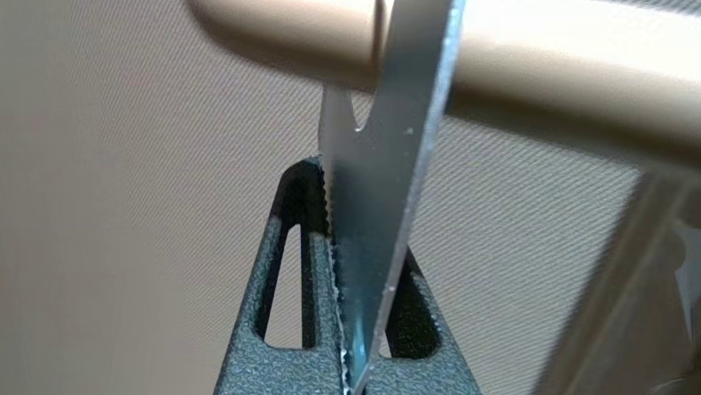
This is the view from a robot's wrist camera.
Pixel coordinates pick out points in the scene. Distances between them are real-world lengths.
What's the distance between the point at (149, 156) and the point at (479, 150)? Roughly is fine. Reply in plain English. Close to 136 mm.
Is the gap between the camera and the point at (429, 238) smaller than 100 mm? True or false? False
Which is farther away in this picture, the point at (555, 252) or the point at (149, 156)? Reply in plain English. The point at (149, 156) is further away.
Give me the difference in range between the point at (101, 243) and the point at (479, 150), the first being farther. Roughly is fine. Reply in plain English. By about 120 mm.
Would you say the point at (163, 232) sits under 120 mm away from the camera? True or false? False
